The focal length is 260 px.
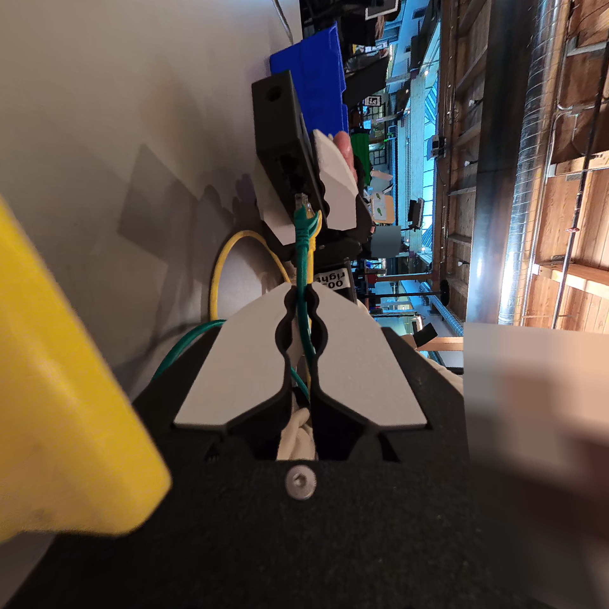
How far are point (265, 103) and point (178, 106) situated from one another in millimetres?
93

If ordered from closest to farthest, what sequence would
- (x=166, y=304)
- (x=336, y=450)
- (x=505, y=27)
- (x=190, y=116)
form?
(x=336, y=450) < (x=166, y=304) < (x=190, y=116) < (x=505, y=27)

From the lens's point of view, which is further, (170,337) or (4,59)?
(170,337)

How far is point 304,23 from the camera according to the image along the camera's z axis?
2.531 meters

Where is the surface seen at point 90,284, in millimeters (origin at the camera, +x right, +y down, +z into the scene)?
(-101, -9, 121)

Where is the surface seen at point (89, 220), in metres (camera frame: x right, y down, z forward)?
(-0.103, -0.040, 0.122)

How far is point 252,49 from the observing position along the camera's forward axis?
324 mm

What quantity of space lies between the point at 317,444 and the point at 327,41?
500 mm

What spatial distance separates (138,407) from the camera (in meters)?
0.067

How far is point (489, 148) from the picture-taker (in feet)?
11.620

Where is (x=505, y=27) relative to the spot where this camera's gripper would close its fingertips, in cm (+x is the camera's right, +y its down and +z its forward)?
(243.2, -334.0, 294.2)

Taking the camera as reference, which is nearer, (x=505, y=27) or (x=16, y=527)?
(x=16, y=527)

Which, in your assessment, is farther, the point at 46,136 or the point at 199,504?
the point at 46,136

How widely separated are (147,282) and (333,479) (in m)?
0.151

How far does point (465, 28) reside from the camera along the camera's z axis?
479.7 centimetres

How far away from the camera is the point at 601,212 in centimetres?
297.6

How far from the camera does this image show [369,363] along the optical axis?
79 millimetres

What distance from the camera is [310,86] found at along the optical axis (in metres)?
0.378

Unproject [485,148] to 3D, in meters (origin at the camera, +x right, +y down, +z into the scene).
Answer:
(2.529, -2.187, 3.577)

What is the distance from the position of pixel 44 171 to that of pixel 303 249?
0.116m

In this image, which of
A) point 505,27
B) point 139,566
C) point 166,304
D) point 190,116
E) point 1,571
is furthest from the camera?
point 505,27

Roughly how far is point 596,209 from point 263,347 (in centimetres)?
468.7

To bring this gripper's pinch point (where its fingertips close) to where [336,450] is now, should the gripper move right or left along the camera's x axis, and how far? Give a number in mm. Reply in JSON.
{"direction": "right", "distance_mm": 19}

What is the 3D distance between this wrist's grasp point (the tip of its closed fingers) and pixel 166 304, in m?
0.092

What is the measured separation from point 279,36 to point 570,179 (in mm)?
4508

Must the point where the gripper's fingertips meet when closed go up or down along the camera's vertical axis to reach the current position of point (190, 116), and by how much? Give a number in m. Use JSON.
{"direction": "up", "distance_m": 0.136}

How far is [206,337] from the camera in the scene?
0.090 metres
